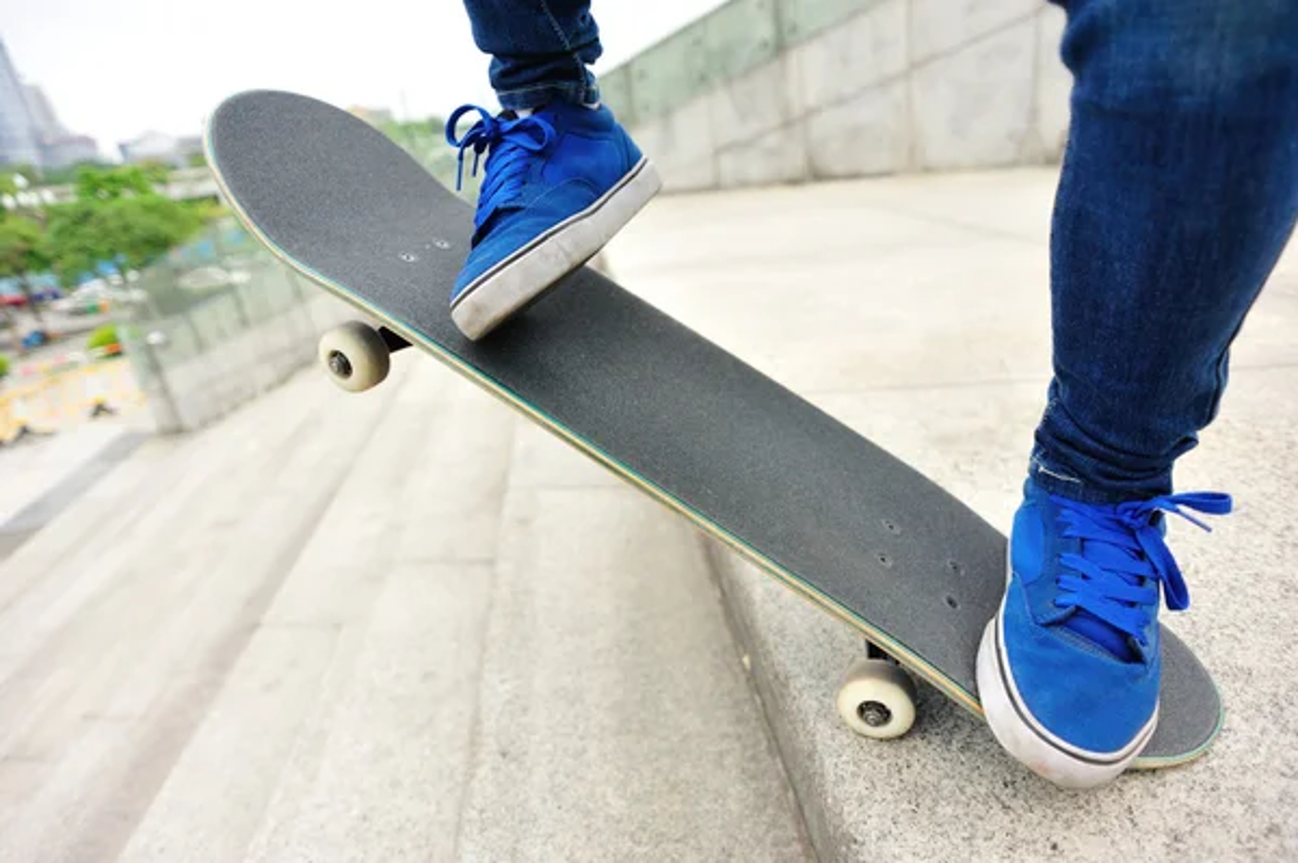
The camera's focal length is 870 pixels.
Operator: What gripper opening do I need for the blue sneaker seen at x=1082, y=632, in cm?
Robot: 8.6 centimeters
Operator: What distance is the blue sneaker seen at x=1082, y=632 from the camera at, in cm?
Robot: 45.8 centimeters
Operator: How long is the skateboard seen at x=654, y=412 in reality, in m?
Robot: 0.833 meters
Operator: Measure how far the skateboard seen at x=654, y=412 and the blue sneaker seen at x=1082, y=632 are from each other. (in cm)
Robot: 30.7 centimeters
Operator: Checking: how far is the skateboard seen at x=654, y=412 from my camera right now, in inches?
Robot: 24.8 inches
